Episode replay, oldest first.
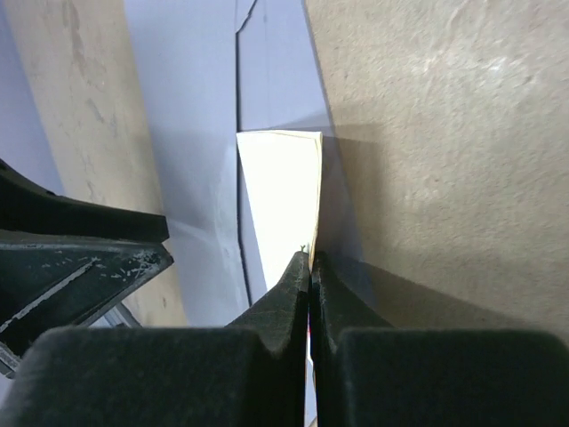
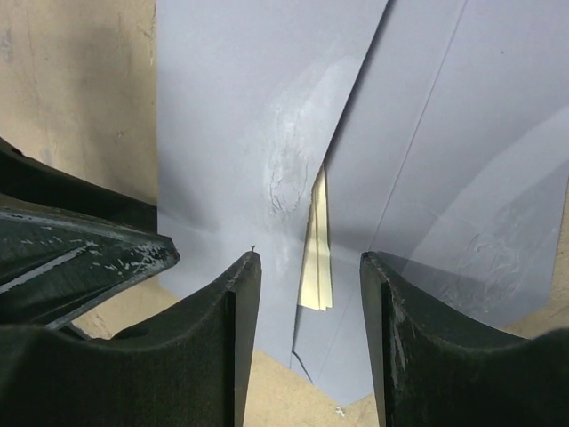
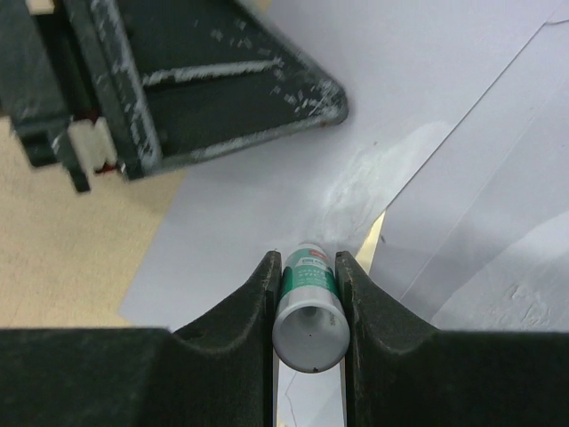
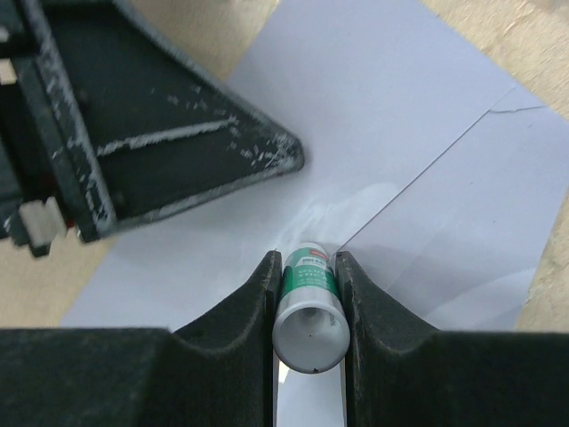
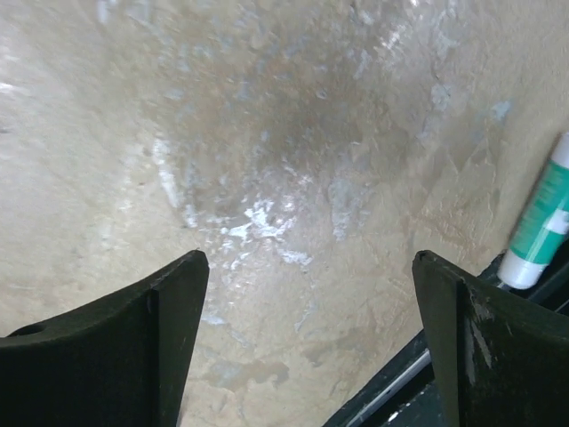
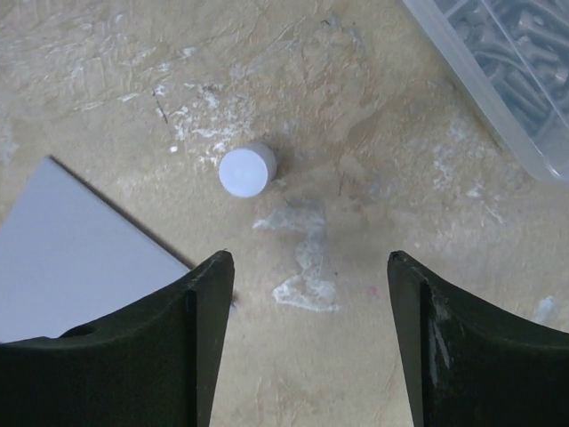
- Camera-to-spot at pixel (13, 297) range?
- 209 millimeters.
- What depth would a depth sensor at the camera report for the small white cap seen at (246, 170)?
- 151 millimeters.
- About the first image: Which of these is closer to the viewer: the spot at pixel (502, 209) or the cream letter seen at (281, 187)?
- The spot at pixel (502, 209).
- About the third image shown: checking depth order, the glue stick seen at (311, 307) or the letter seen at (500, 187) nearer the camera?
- The glue stick.
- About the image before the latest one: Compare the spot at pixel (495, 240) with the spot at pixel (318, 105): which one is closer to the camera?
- The spot at pixel (318, 105).
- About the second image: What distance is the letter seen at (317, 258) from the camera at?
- 167 millimeters.
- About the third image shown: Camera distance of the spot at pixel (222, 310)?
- 97 millimeters.
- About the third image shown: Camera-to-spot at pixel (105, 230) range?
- 194 millimeters.
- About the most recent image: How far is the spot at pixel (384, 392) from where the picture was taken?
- 200 millimeters.
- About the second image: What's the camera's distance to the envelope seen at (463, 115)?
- 111 millimeters.
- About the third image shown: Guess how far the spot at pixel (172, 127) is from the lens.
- 115 millimeters.
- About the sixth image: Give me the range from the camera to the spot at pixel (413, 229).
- 171 millimeters.
